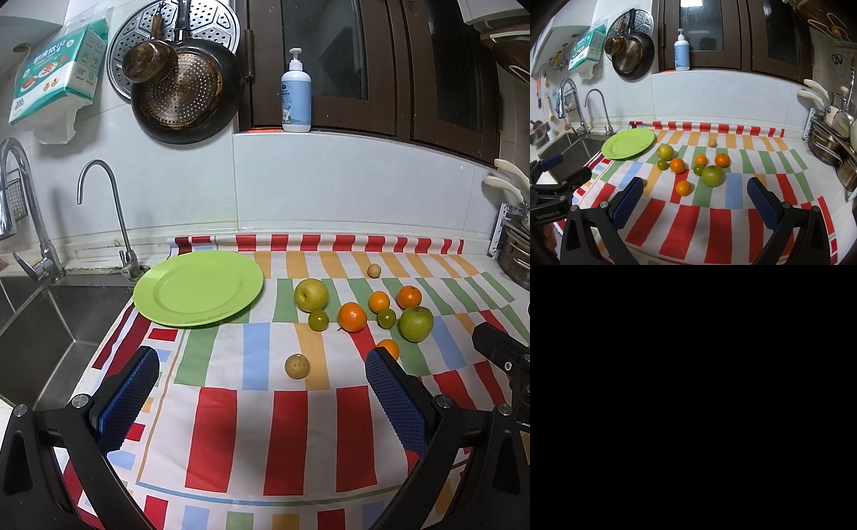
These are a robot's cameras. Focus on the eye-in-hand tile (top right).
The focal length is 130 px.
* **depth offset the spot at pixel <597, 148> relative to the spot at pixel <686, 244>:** 30.2 centimetres
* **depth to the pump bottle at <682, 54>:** 40.7 centimetres
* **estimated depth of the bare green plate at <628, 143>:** 44.7 centimetres
